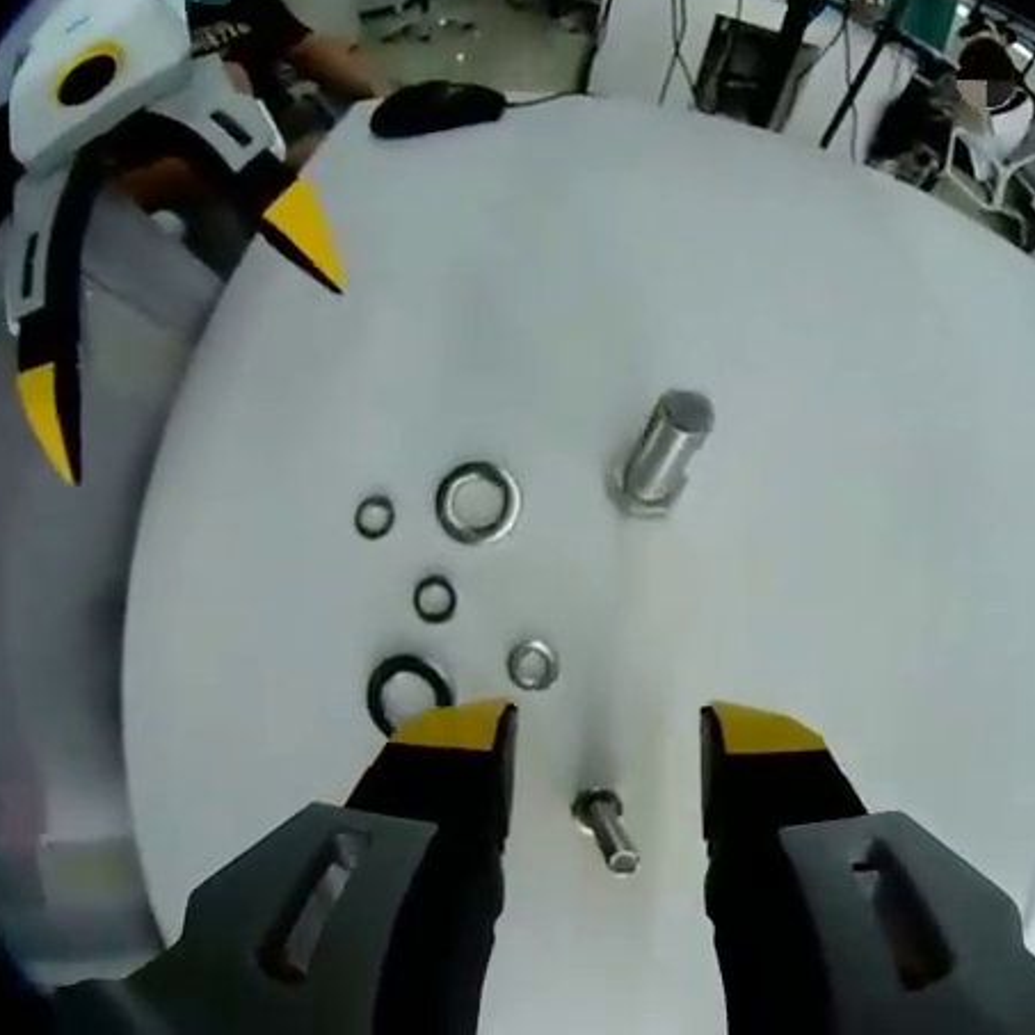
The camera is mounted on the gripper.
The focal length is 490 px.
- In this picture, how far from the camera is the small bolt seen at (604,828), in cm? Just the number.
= 12.9
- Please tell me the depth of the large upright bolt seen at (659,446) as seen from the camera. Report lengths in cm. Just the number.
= 15.9
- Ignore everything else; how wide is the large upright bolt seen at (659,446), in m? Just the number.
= 0.020
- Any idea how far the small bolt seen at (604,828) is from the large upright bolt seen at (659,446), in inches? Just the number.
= 5.0
